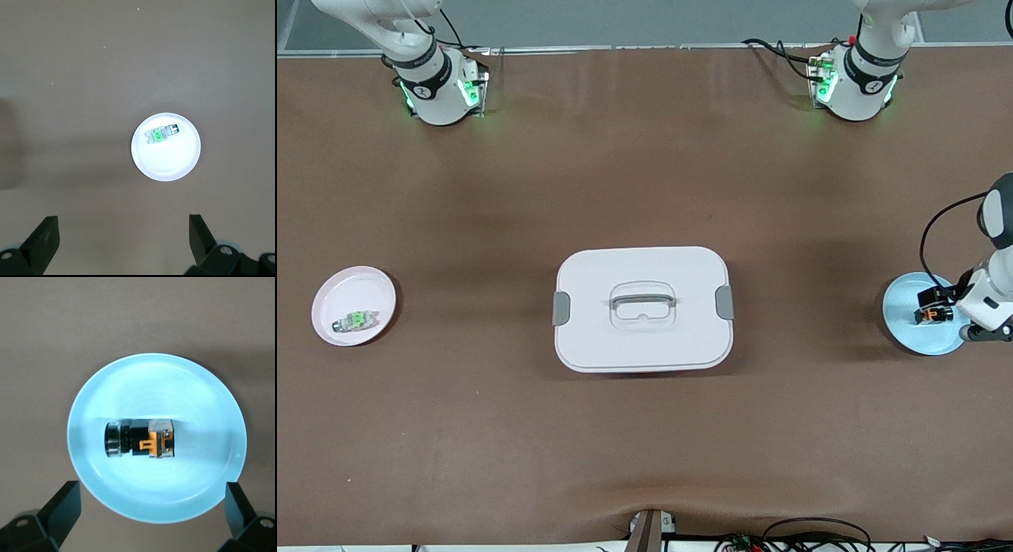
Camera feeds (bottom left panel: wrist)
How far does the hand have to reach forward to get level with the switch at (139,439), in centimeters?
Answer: 7.1 cm
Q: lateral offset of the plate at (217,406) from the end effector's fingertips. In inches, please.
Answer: Right 2.4 in
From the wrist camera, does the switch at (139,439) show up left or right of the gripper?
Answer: Left
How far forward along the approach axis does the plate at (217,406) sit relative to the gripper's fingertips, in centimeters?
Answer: 9.0 cm
